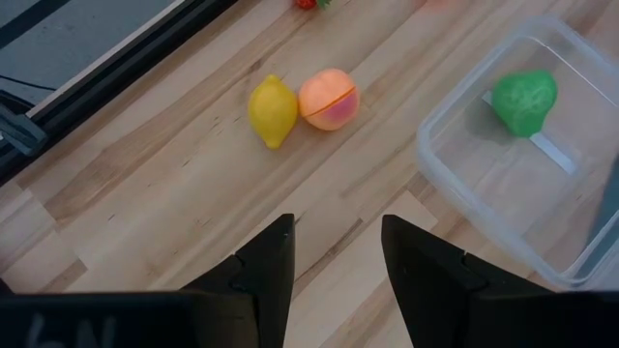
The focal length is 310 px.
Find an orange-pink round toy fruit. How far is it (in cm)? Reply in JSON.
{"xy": [327, 93], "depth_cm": 25.8}
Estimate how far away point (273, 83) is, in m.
0.27
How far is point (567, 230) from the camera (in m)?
0.30
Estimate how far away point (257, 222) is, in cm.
28.0
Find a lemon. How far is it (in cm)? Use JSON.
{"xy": [274, 105], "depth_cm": 25.9}
